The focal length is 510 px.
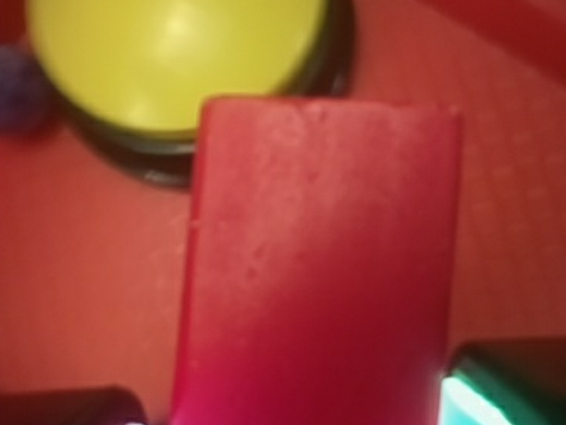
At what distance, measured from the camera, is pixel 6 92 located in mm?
133

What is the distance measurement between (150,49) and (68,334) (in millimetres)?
85

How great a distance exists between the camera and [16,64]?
13.3cm

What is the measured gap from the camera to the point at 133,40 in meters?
0.117

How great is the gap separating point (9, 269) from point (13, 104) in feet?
0.160

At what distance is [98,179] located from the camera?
149mm

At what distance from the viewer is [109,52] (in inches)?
4.64

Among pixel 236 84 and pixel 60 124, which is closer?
pixel 236 84

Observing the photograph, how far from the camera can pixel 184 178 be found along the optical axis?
137mm

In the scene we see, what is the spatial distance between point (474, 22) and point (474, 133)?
33 millimetres

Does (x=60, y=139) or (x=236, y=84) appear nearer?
(x=236, y=84)

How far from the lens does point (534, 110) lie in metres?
0.143

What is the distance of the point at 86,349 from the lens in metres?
0.145

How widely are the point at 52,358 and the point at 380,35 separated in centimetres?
13.5

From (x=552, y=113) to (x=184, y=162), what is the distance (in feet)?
0.343

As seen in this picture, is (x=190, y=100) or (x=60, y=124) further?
(x=60, y=124)

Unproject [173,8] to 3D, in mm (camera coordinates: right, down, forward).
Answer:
(-25, -46, 116)

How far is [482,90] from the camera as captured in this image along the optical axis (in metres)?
0.144

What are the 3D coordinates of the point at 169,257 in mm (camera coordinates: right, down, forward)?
(-33, 13, 145)

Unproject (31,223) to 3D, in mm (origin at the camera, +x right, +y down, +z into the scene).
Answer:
(-75, 3, 149)

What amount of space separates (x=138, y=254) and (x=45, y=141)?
4.5cm
